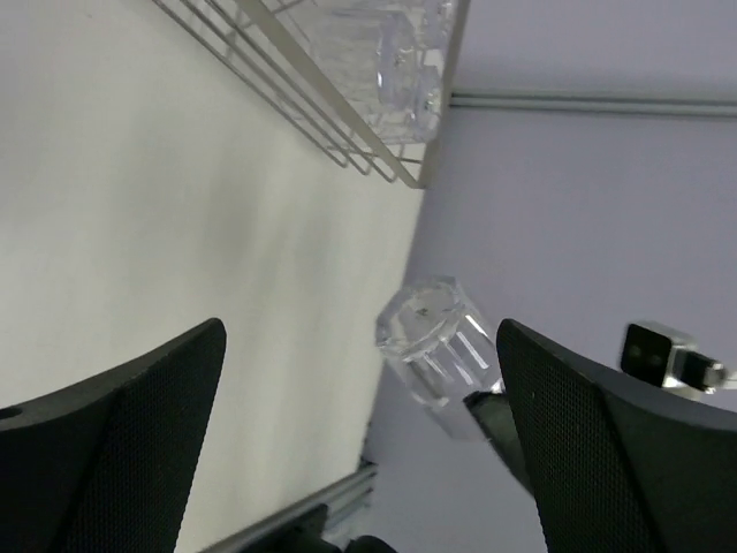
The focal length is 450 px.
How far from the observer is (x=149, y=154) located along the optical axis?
27.8 cm

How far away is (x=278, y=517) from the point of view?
1.660 feet

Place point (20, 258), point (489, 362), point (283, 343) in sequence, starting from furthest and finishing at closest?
point (283, 343) > point (489, 362) > point (20, 258)

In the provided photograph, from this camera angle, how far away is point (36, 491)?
6.5cm

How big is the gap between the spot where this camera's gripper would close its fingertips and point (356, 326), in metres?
0.473

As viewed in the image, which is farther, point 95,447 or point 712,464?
point 95,447

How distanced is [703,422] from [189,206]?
1.022ft

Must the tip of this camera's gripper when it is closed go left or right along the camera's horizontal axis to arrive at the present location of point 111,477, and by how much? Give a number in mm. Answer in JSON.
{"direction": "left", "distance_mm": 45}

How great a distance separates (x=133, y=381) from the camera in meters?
0.095

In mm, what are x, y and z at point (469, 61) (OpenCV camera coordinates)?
(169, -368, 761)

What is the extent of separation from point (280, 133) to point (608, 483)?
1.212 ft

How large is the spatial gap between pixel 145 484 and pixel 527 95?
886 millimetres

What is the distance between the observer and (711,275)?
0.699m

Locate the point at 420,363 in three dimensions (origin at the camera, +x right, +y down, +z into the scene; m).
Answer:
(0.030, 0.049, 0.263)

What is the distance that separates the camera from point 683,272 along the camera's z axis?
71.5cm

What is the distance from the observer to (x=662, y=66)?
660 mm

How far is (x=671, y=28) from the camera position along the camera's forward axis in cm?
58.7

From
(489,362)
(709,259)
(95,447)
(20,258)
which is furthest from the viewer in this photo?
(709,259)

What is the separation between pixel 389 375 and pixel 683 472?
0.817 metres

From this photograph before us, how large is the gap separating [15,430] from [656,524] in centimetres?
10.0

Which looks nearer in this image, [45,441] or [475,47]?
[45,441]

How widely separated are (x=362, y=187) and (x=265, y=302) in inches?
8.42

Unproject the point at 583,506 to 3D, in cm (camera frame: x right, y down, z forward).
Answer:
(4.5, 4.8, 9.4)

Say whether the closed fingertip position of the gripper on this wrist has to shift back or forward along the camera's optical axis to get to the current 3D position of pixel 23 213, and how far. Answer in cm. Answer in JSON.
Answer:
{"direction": "forward", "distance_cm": 7.1}

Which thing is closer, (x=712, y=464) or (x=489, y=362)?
(x=712, y=464)

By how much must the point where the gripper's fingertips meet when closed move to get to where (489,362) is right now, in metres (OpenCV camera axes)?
(0.076, 0.032, 0.123)

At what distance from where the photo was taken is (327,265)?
0.512m
